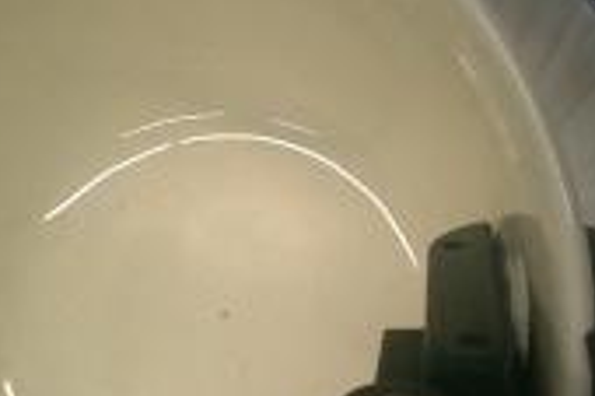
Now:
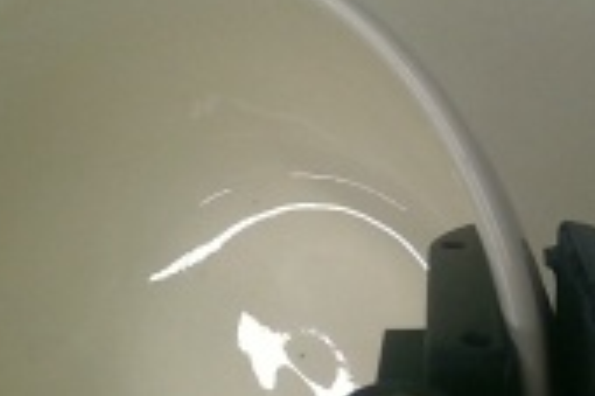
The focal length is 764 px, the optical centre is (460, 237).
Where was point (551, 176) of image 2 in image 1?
out of view
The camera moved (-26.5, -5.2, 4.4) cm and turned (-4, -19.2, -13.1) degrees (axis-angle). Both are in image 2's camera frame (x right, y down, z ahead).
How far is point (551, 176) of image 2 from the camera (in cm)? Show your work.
Same point in image 1: out of view, so can't triangulate
Depth by eye ≈ 24.1 cm
